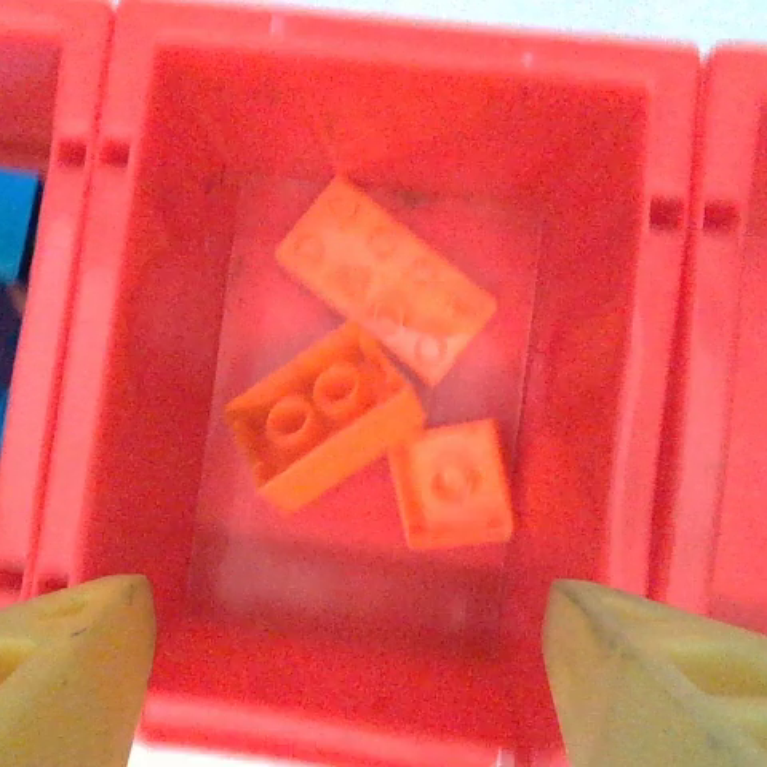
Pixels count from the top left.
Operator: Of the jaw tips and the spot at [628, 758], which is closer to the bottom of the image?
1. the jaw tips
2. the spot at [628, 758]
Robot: 2.
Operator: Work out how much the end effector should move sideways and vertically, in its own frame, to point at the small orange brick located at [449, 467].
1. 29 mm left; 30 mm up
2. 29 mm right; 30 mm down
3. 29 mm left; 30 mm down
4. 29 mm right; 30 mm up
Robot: 2.
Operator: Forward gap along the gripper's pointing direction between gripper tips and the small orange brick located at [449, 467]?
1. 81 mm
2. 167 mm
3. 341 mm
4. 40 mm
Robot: 1.
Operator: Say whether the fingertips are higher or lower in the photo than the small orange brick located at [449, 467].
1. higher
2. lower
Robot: 2.
